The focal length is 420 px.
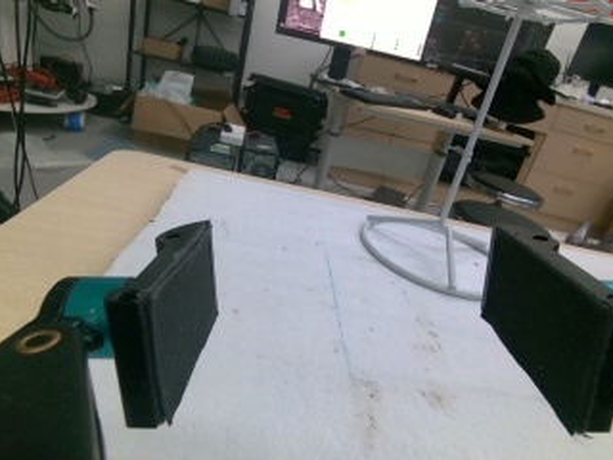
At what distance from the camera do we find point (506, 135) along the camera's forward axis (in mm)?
1661

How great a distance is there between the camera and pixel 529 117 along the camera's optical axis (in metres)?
1.624

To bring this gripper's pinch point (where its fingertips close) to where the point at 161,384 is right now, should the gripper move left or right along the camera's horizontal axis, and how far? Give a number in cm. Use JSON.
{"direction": "left", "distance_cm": 3.7}

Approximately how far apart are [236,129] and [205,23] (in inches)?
67.22

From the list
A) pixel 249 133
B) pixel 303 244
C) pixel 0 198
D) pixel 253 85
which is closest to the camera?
pixel 303 244

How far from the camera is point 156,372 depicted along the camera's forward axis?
0.238 ft

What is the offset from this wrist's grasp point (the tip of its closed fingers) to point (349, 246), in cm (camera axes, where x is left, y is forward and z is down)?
(-2.6, 24.0, 0.6)

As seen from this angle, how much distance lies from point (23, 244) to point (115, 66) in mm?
3115

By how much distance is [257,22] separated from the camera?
116.50 inches

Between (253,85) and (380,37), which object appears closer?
(380,37)

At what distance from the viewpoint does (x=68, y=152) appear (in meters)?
2.146

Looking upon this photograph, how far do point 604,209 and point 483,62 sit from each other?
1.809 meters

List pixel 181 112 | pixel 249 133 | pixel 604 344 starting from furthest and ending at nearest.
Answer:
pixel 181 112
pixel 249 133
pixel 604 344

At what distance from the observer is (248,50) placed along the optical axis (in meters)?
3.038

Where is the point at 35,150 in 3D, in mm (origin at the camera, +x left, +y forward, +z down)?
(1356, 2080, -398)

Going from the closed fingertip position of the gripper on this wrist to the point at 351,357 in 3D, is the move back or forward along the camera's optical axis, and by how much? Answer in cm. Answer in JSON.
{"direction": "forward", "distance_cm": 11.1}

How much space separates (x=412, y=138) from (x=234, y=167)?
60.92 inches

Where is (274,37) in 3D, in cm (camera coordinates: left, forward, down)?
(22.8, 299.6, -139.0)

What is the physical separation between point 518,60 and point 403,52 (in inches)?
17.50

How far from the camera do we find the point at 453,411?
0.672 feet

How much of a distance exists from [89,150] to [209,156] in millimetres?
1134

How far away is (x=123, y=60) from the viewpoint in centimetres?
291.9

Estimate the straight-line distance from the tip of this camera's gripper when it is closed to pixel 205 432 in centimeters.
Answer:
10.3

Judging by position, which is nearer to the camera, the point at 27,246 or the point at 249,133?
the point at 27,246

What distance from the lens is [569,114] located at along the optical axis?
8.815 ft

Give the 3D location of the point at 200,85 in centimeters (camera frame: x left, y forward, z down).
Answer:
(74.2, 290.7, -101.0)

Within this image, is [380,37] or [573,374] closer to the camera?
[573,374]
